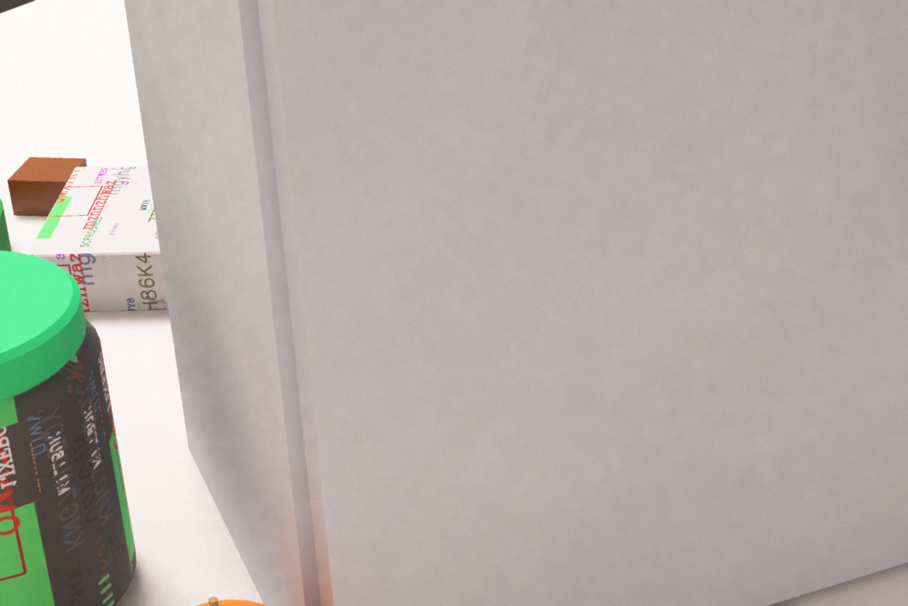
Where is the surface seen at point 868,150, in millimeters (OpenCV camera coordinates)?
(113, -42, 458)

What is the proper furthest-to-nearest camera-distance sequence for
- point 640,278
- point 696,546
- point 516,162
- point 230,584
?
point 230,584, point 696,546, point 640,278, point 516,162

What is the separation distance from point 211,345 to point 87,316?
0.675 feet

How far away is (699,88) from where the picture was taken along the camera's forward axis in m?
0.429

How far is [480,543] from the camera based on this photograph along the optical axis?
46.7 cm

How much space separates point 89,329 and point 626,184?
0.183 metres

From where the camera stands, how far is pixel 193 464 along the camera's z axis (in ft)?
2.004

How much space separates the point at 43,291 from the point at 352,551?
13.1cm

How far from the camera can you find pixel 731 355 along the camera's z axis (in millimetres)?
472

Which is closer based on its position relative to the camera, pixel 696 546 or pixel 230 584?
pixel 696 546

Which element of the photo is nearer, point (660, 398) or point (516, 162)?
point (516, 162)

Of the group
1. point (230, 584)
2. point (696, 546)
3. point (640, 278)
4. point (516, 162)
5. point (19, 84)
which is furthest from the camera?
point (19, 84)

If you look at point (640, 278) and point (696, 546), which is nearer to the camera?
point (640, 278)

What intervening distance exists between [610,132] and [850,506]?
6.38 inches

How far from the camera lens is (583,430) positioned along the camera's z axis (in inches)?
18.24

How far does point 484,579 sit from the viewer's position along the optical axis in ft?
1.552

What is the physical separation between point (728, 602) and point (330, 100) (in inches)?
8.53

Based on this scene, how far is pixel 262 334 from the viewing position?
0.445m

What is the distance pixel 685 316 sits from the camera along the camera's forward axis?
1.507 feet

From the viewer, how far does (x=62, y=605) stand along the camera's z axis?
51.1cm

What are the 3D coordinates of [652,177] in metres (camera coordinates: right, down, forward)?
(0.052, -0.033, 0.435)

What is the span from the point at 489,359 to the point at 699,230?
0.066 m

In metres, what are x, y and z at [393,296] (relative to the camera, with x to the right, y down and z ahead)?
(-0.015, -0.002, 0.421)
